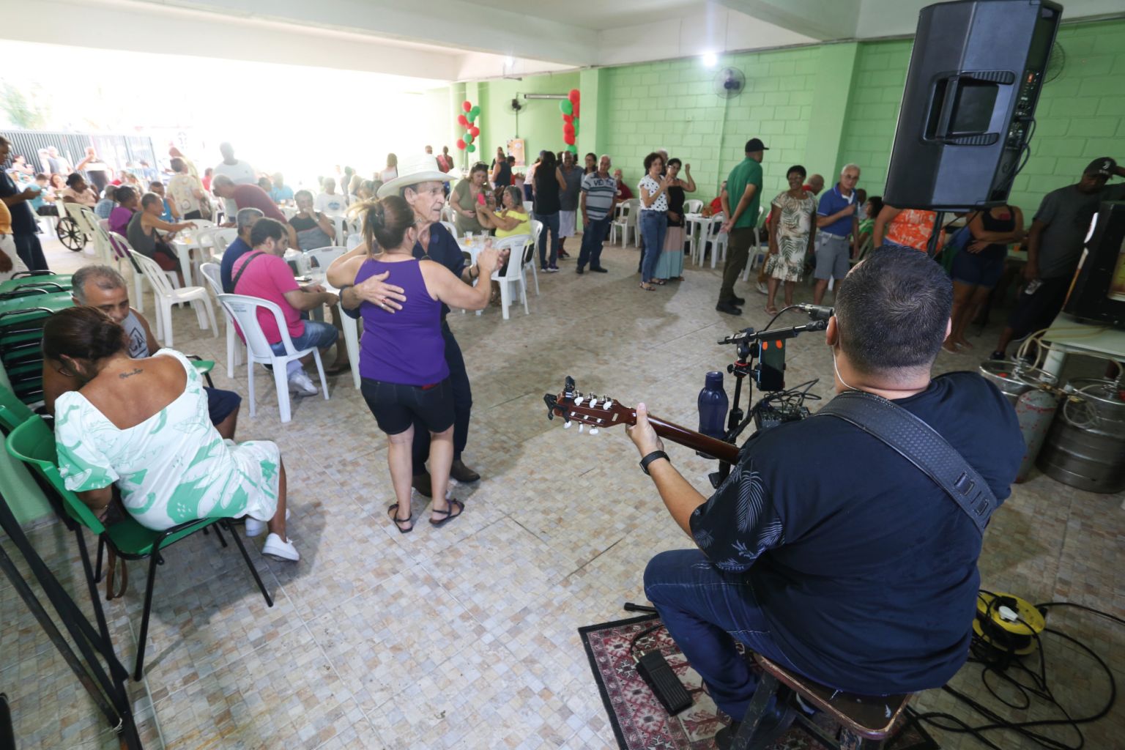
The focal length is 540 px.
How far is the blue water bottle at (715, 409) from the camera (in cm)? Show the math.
Opposite edges: (714, 371), (714, 438)
Physical size across the view ≈ 24.9 cm
Size in the image = 438 - 371 = 67 px
Distance from the camera = focal length * physical size / size in the image = 540 * 24.9 / 67 = 200.7 cm
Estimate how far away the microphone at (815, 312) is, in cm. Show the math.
Opposite edges: (791, 308), (833, 313)
Physical size across the view ≈ 13.7 cm
Size in the image = sqrt((833 - 791)^2 + (313 - 308)^2) = 42 px
Distance from the camera = focal length * physical size / size in the image = 540 * 13.7 / 42 = 176.1 cm
